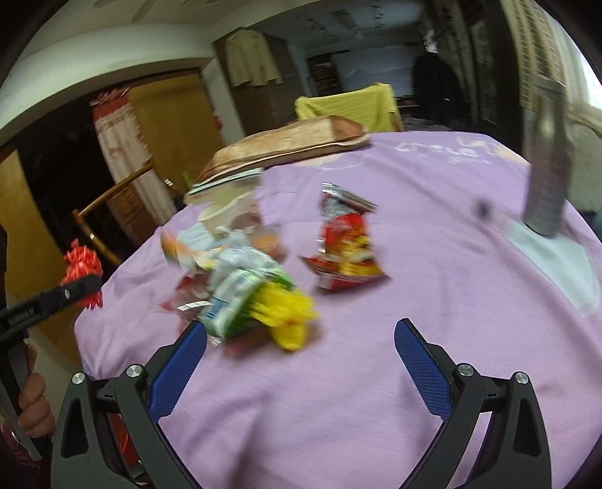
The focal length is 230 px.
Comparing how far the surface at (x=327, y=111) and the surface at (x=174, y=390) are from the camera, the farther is the surface at (x=327, y=111).
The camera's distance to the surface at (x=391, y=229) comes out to 27.2 cm.
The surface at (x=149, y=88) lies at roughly 136.8 cm from the camera.
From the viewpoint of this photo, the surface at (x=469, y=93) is 131.7 cm away.
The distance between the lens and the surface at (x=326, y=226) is 21.7 cm.
